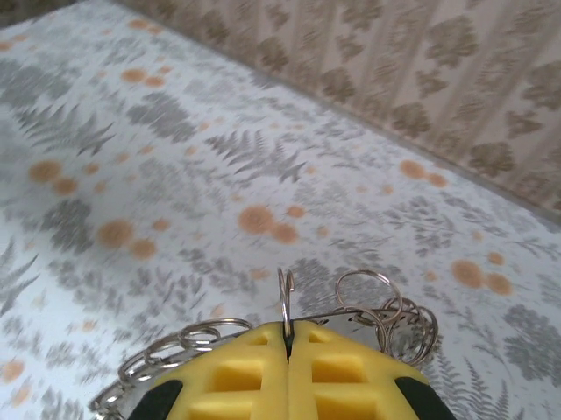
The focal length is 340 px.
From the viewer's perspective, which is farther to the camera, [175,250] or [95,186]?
[95,186]

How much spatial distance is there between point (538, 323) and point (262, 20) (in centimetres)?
62.5

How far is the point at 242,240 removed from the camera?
430 mm

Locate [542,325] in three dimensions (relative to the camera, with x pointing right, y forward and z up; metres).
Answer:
(0.313, 0.409, -0.141)

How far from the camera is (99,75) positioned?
1.922ft

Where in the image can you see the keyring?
[368,302]

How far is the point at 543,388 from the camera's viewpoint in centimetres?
36.7

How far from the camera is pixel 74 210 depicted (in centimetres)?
42.6

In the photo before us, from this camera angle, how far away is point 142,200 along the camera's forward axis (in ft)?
1.47

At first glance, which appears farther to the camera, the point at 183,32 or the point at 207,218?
the point at 183,32

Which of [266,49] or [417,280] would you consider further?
[266,49]

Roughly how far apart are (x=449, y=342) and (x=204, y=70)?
1.908ft

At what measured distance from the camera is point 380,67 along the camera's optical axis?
0.55 m

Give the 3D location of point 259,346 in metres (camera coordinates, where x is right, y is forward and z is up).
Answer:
(-0.005, 0.076, -0.031)

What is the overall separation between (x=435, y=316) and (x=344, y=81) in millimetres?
411

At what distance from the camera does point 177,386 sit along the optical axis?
0.06 metres

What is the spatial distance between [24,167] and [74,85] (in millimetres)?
187

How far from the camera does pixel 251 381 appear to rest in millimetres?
72
